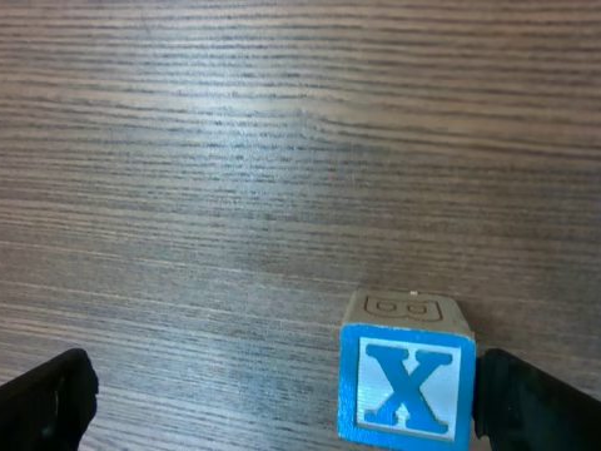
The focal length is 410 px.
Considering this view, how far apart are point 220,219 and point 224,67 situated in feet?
0.157

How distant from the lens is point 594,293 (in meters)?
0.109

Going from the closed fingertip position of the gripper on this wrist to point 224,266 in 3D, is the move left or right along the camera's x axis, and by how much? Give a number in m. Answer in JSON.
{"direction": "left", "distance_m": 0.021}

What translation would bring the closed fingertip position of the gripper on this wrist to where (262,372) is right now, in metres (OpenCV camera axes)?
(-0.009, 0.015, 0.039)

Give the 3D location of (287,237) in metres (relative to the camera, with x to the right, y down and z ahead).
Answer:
(-0.004, 0.004, 0.127)

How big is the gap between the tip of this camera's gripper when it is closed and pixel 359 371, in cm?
1.7

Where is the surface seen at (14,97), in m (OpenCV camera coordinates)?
(-0.106, -0.048, 0.146)

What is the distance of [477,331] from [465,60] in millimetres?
75

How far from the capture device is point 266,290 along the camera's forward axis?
5.14 inches

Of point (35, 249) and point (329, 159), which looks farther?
point (35, 249)

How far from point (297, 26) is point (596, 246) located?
0.101 metres

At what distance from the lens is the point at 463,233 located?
11.5 cm

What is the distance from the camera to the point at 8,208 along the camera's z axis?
15.2cm

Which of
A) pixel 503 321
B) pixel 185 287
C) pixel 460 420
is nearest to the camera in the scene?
pixel 460 420

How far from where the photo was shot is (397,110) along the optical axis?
0.115 m

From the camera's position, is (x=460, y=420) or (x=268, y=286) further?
(x=268, y=286)

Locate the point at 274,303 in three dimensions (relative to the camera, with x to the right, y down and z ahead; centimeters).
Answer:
(-0.8, 2.5, 13.0)

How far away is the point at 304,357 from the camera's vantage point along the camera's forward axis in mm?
130

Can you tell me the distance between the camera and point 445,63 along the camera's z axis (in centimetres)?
11.1

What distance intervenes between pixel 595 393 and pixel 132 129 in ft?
0.523

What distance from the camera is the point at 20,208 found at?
151mm

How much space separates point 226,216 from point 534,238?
89mm

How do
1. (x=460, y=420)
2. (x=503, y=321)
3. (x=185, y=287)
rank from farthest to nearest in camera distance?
(x=185, y=287)
(x=503, y=321)
(x=460, y=420)

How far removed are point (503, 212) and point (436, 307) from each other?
0.105 feet

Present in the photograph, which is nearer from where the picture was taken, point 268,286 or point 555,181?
point 555,181

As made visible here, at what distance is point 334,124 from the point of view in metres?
0.120

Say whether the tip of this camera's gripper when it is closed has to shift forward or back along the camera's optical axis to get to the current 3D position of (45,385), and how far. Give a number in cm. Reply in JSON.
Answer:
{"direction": "back", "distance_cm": 2.0}
